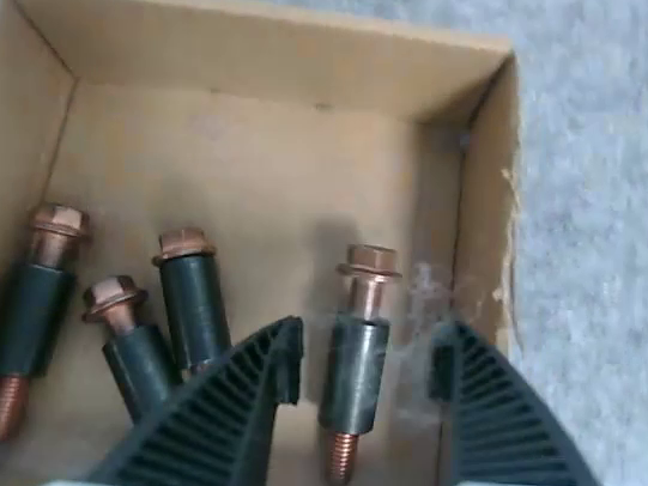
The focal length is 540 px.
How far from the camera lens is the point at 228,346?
6.90 inches

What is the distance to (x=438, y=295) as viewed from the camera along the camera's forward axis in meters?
0.189

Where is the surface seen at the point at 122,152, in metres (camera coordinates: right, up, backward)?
(-0.073, 0.033, -0.201)

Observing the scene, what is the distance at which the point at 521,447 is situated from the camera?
0.272ft

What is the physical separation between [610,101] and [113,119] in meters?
0.193

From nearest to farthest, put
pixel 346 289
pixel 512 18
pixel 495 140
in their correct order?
1. pixel 495 140
2. pixel 346 289
3. pixel 512 18

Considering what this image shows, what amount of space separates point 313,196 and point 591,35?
136mm

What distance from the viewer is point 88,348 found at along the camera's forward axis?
185mm

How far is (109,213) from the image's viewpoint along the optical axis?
0.641 ft

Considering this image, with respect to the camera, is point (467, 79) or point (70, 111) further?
point (70, 111)

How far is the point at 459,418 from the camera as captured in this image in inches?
3.55

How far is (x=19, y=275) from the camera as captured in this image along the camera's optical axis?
0.573ft

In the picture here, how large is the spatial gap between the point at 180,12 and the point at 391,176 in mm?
89

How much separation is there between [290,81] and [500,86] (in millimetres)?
72

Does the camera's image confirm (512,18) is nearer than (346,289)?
No

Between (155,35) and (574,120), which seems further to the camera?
(574,120)

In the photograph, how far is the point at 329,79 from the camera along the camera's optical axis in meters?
0.186

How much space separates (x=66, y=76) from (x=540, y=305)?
0.623 ft

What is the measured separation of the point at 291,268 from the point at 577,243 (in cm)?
10.6

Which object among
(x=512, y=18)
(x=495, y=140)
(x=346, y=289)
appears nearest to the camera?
(x=495, y=140)

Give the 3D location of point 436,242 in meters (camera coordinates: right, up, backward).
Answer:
(0.041, 0.000, -0.193)

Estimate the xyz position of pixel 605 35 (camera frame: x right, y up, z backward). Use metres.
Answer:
(0.117, 0.087, -0.219)

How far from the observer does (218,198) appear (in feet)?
0.647
